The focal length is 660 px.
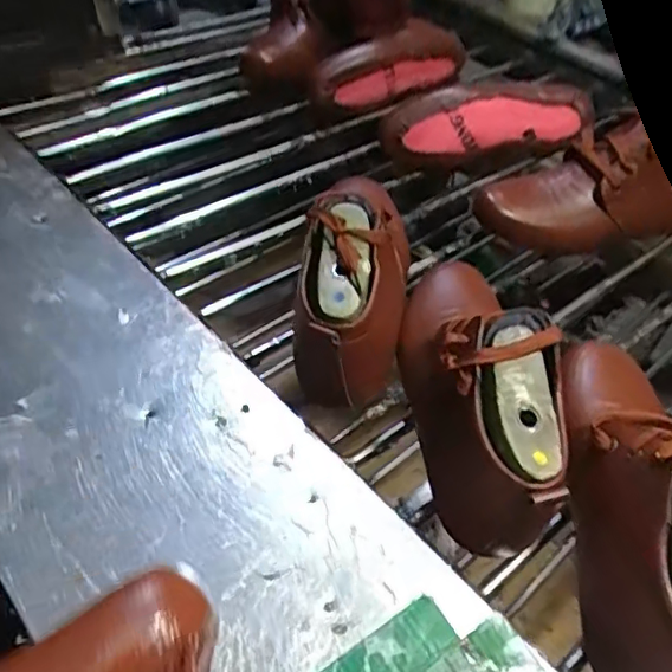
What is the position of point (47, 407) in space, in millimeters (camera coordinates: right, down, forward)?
(-209, 52, 477)

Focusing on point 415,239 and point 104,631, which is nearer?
point 104,631

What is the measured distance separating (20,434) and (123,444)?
0.233 feet

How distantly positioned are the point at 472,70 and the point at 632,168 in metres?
0.415

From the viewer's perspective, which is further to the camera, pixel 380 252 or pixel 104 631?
pixel 380 252

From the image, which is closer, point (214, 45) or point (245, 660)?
point (245, 660)

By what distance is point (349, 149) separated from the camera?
0.846 m

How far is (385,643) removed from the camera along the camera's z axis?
36.3cm

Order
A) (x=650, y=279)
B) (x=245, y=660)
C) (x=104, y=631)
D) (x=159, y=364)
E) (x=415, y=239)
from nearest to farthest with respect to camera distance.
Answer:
(x=104, y=631) < (x=245, y=660) < (x=159, y=364) < (x=415, y=239) < (x=650, y=279)

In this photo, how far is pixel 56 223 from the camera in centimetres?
61.8

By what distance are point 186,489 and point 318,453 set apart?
3.63 inches

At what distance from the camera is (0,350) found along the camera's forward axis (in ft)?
1.710

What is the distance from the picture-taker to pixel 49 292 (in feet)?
1.838

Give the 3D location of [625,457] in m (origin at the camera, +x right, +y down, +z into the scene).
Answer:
(0.182, 0.076, 0.415)

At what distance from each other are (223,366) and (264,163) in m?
0.393

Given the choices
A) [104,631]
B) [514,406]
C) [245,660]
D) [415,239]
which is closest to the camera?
[104,631]

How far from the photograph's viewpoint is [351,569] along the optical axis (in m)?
0.404

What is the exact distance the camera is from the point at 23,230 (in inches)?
23.83

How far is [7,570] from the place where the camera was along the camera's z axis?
0.408 metres

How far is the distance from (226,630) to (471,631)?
0.452 feet

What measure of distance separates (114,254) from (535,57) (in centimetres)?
78.6

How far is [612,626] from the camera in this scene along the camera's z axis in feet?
1.266

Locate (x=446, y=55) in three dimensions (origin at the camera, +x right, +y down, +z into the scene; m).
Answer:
(0.160, -0.408, 0.956)
